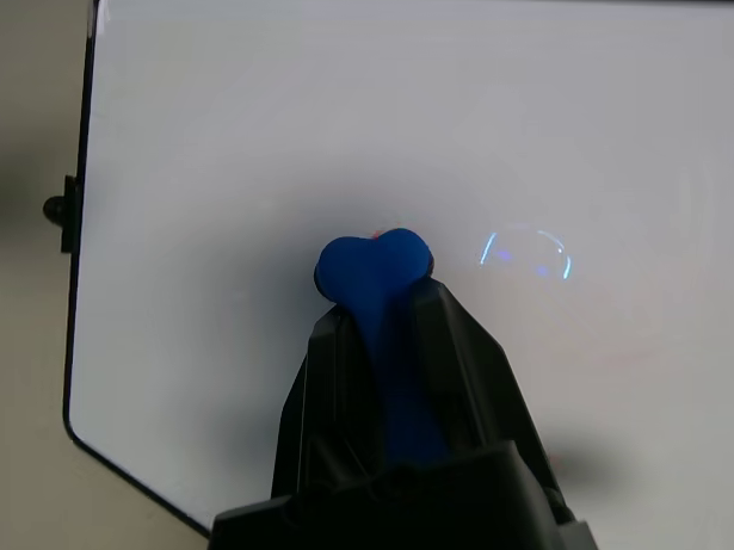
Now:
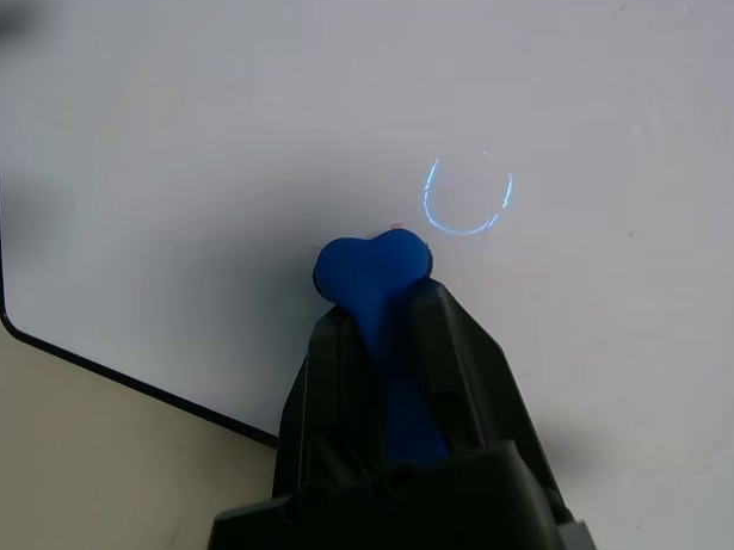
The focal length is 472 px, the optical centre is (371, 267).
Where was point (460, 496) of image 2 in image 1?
on the gripper
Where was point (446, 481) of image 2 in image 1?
on the gripper
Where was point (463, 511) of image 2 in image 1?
on the gripper
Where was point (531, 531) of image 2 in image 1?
on the gripper
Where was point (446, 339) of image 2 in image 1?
on the gripper
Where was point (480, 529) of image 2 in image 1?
on the gripper
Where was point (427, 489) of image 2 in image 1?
on the gripper
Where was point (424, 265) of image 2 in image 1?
on the gripper
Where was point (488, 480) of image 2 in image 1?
on the gripper
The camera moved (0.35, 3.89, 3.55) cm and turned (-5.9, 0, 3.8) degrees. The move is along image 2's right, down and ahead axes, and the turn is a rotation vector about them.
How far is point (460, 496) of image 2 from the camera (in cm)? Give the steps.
Same point in image 1: it moves with the camera, so can't triangulate
Estimated depth: about 6.2 cm
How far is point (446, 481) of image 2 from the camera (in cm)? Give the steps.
Same point in image 1: it moves with the camera, so can't triangulate
Estimated depth: about 6.3 cm
